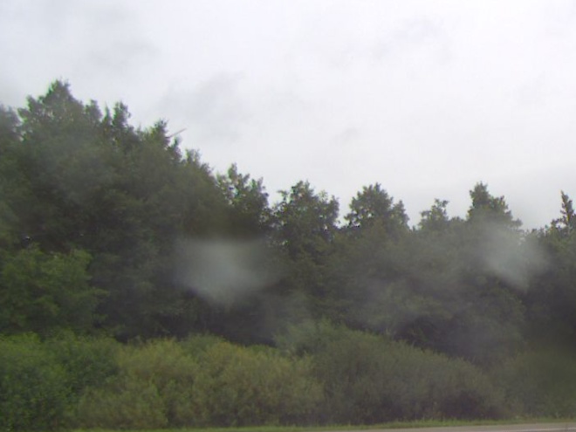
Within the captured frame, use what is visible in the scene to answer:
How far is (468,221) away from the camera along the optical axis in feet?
170

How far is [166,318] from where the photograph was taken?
50.8 metres

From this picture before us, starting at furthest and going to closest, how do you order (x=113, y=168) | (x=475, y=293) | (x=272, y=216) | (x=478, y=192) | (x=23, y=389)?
(x=478, y=192) > (x=272, y=216) > (x=475, y=293) > (x=113, y=168) > (x=23, y=389)

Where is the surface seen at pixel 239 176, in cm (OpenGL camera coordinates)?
(-292, 238, -5824)

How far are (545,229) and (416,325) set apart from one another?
647 inches

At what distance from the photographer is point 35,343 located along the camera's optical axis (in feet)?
87.4

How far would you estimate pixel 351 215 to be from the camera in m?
60.8

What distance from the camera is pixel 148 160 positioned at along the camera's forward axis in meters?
52.4

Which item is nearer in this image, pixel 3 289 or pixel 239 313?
pixel 3 289

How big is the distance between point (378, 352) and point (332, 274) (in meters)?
18.3

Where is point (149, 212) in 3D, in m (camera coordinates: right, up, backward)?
(-7.23, 0.08, -49.30)

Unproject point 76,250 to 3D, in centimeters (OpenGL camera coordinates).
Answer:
(-885, -155, -3938)

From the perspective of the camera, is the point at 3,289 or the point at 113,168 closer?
the point at 3,289

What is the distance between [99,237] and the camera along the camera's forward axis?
1851 inches

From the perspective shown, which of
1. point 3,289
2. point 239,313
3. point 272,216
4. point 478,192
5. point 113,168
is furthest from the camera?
point 478,192

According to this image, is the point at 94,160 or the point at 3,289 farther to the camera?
the point at 94,160

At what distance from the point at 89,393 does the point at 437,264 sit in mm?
26625

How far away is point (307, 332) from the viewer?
1227 inches

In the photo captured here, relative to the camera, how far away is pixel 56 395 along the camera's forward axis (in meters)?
25.0

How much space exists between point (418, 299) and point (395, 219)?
16.2 metres

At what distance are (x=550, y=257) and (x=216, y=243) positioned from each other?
20896 millimetres

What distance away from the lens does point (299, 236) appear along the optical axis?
186 ft

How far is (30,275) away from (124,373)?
14841mm
